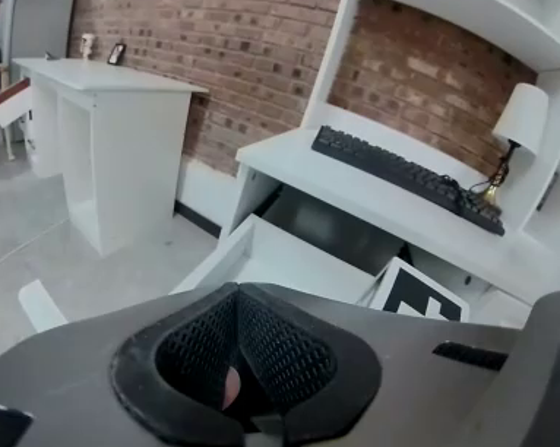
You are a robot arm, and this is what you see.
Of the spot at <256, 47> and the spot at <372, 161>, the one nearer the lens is the spot at <372, 161>.
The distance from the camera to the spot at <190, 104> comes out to 937mm.
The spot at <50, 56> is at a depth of 596mm.
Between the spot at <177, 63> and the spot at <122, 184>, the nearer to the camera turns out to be the spot at <122, 184>.
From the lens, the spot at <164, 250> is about 1014mm away.
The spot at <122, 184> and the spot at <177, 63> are 693mm apart.
